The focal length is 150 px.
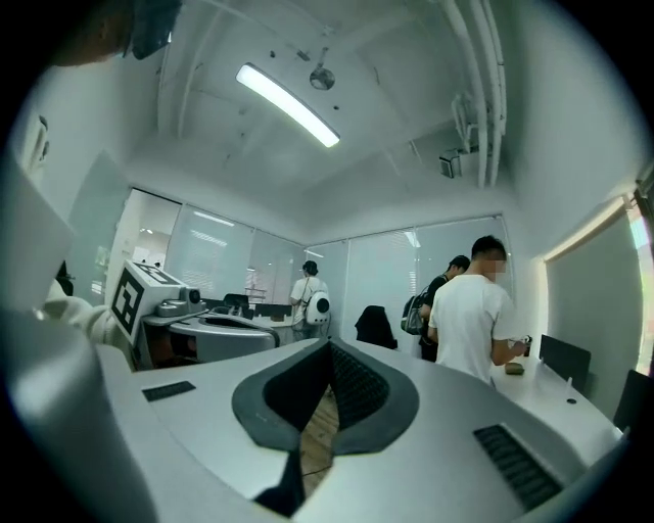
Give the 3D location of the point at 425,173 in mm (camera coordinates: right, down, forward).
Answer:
(1573, -1514, 2107)

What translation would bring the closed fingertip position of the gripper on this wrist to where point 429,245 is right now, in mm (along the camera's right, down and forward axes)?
(1387, -319, 1828)

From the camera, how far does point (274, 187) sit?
127.71 inches

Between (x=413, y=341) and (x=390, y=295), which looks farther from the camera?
(x=390, y=295)

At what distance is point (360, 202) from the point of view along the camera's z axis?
2.893 metres

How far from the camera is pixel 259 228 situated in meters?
2.933

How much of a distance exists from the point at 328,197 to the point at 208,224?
8.495 feet

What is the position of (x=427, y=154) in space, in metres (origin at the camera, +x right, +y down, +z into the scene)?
(1.615, -1.827, 2.006)

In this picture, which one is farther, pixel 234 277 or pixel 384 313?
pixel 234 277

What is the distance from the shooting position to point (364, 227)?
106.91 inches

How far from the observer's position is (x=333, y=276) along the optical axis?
300.3 centimetres

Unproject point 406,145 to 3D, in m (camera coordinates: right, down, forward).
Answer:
(1.303, -2.049, 2.122)

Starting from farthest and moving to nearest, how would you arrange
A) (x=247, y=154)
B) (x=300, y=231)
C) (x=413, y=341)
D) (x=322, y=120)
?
(x=300, y=231)
(x=247, y=154)
(x=413, y=341)
(x=322, y=120)

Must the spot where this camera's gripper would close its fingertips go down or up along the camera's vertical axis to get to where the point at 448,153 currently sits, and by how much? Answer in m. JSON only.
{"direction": "up", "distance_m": 1.628}

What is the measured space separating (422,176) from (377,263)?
165.0 cm

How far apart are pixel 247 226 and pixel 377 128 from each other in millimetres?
2870

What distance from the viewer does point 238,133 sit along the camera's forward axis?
2046 millimetres

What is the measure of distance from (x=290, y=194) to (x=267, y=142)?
136.1 cm

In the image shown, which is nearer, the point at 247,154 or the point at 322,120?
the point at 322,120

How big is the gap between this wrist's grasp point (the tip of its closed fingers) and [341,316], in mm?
2684

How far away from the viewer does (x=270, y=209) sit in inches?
124.28

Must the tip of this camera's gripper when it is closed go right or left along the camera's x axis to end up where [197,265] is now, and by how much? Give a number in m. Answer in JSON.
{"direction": "left", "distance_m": 2.160}

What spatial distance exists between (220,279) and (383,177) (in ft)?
11.435

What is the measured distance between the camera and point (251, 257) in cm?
279.6

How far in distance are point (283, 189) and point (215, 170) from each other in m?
1.557

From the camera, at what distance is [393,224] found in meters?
2.346

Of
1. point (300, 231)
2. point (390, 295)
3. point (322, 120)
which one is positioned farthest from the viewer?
point (300, 231)
